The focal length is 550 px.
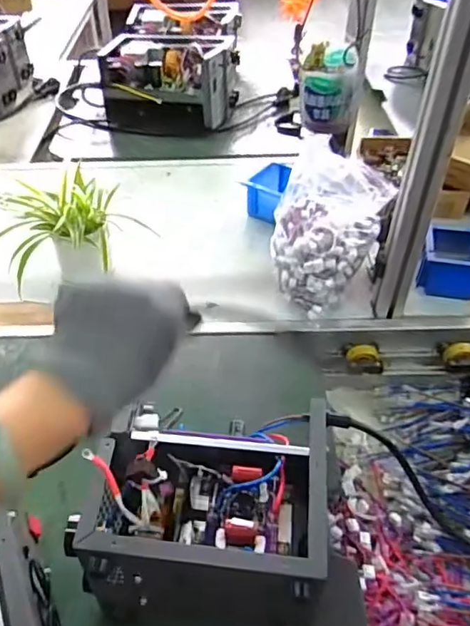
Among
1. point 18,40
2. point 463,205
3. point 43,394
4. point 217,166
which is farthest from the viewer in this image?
point 18,40

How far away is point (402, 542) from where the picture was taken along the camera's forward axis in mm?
683

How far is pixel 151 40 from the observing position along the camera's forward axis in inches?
51.30

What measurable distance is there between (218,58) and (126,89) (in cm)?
22.2

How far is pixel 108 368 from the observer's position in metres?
0.362

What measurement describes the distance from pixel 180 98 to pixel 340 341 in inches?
29.35

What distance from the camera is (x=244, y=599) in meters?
0.527

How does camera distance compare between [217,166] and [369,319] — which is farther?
[217,166]

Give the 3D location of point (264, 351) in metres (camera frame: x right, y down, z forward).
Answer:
(0.043, 0.058, 0.817)

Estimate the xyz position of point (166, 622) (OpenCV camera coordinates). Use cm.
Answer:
(-6.7, 30.5, 53.1)

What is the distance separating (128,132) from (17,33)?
1.713 feet

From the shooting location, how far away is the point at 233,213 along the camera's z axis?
3.604ft

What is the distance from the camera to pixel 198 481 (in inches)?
20.74

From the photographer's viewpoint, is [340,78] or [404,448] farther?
[404,448]

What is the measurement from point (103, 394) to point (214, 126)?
1.063m

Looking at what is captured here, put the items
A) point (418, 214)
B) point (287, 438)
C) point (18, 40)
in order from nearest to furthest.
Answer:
point (287, 438), point (418, 214), point (18, 40)

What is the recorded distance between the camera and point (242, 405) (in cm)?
77.2

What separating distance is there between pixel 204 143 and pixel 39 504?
3.053ft

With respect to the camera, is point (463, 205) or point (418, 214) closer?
point (418, 214)

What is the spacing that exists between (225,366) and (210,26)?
1.048 meters

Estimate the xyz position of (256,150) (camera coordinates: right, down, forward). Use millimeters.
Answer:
(48, -371, 1284)

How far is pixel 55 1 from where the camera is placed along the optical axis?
84.76 inches

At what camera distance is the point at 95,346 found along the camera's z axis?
0.358 metres
